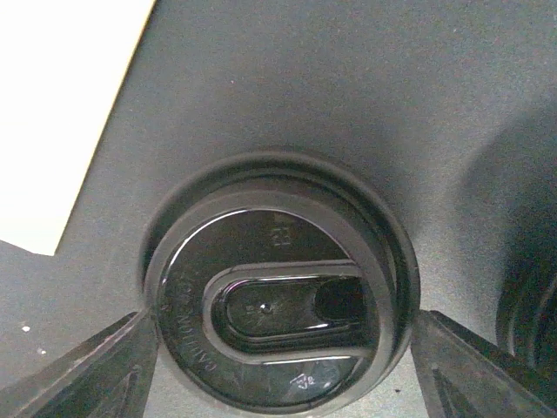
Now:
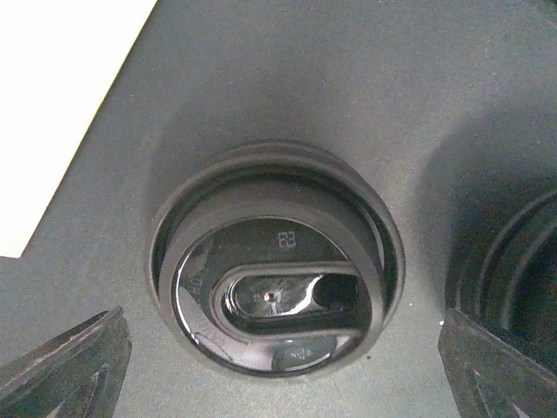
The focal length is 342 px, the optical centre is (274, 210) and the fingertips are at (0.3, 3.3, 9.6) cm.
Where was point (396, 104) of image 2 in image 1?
[425, 97]
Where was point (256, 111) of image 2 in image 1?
[262, 111]
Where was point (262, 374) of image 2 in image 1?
[258, 408]
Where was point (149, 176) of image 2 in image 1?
[157, 181]
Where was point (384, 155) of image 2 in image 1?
[412, 159]
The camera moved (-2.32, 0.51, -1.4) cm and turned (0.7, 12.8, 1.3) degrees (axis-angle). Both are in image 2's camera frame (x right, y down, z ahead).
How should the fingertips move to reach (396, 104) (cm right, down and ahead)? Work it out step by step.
Match in image 1: (425, 97)
Lens distortion: small
Corrected for the turn = (425, 97) rotated by (-0.7, -12.8, -1.3) degrees = (338, 107)
Disparity in x = 338 - 396 = -58 px
Pixels from centre = 338 - 274 = 64 px
Depth = (focal length · move right - pixels from centre · move ahead) / disparity = (342 · (-2.32) - 64 · (-1.4)) / (-58) = (-793.44 - (-89.6)) / (-58) = -703.84 / (-58) = 12.1 cm
Right of the camera = (x - centre x) · depth / focal length = (396 - 274) · 12.1 / 342 = 4.3 cm
Down from the camera = (y - centre y) · depth / focal length = (104 - 210) · 12.1 / 342 = -3.8 cm
From the fingertips = (right, down, depth) - fingertips = (4.3, -3.8, 12.1) - (0.3, 3.3, 9.6) = (4.0, -7.1, 2.5) cm
Between the fingers? no
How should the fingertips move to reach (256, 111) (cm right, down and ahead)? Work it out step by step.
Match in image 1: (262, 111)
Lens distortion: small
Corrected for the turn = (262, 111) rotated by (-0.7, -12.8, -1.3) degrees = (181, 113)
Disparity in x = 181 - 256 = -75 px
Pixels from centre = 181 - 274 = -93 px
Depth = (focal length · move right - pixels from centre · move ahead) / disparity = (342 · (-2.32) - (-93) · (-1.4)) / (-75) = (-793.44 - 130.2) / (-75) = -923.64 / (-75) = 12.3 cm
Right of the camera = (x - centre x) · depth / focal length = (256 - 274) · 12.3 / 342 = -0.6 cm
Down from the camera = (y - centre y) · depth / focal length = (111 - 210) · 12.3 / 342 = -3.6 cm
From the fingertips = (right, down, depth) - fingertips = (-0.6, -3.6, 12.3) - (0.3, 3.3, 9.6) = (-0.9, -6.9, 2.7) cm
Between the fingers? no
